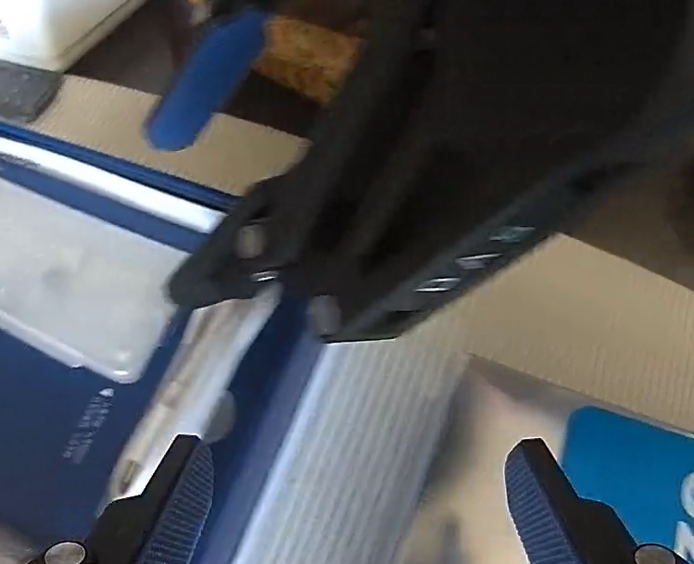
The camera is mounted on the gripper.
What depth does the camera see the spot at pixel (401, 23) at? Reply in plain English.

The camera depth at the spot at pixel (401, 23) is 8.7 centimeters.

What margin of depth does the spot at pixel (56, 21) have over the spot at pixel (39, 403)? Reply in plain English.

How much farther the spot at pixel (56, 21) is than the spot at pixel (39, 403) from the camera: 13.5 centimeters.

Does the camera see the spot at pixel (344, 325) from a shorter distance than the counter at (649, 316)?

yes

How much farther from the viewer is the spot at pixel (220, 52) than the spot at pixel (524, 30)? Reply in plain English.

Subtracting the depth of the spot at pixel (524, 30) from that of the spot at pixel (220, 52) gives 7.5 centimeters.

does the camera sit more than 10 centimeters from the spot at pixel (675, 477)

yes

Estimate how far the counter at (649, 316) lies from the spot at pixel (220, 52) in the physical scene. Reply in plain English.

The estimated distance from the counter at (649, 316) to the spot at pixel (220, 52) is 23.9 centimeters.

